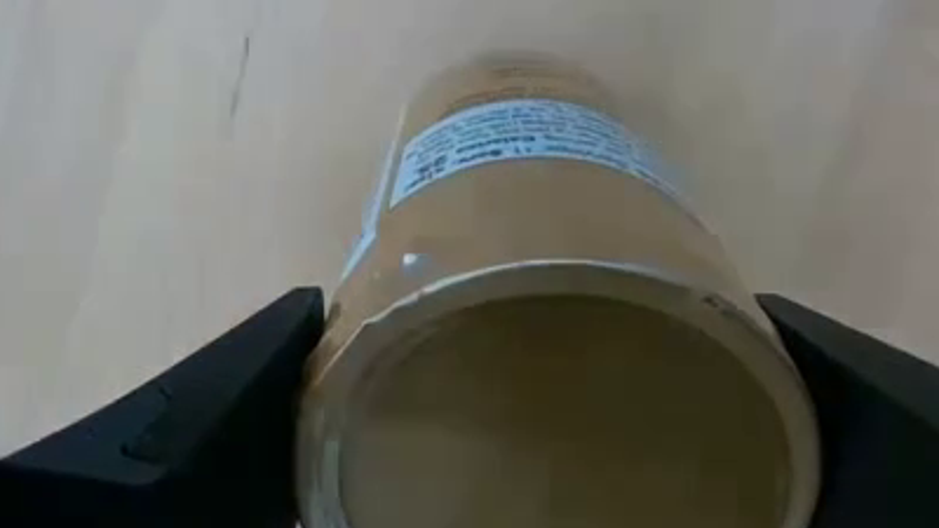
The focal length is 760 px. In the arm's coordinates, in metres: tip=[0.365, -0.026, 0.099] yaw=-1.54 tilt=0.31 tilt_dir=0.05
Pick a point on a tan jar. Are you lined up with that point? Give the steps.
Tan jar: at (552, 400)
Where the gripper would land: (513, 328)
Error right in the picture ≈ 0.003 m
Error up in the picture ≈ -0.003 m
Picture right, in the arm's axes = (cos(yaw), sin(yaw)) = (cos(-1.54), sin(-1.54)) = (0.031, -1.000)
Picture up, in the arm's axes = (-sin(yaw), cos(yaw)) = (1.000, 0.031)
Move = error right · picture right + error up · picture up = 0.003 · (0.031, -1.000) + (-0.003) · (1.000, 0.031) = (-0.003, -0.003) m
New position = tip + move = (0.365, -0.026) + (-0.003, -0.003) = (0.362, -0.029) m
Length of the move = √((-0.003)² + (-0.003)²) = 0.004 m
Lined up (within 0.02 m)? 0.004 < 0.02, so yes
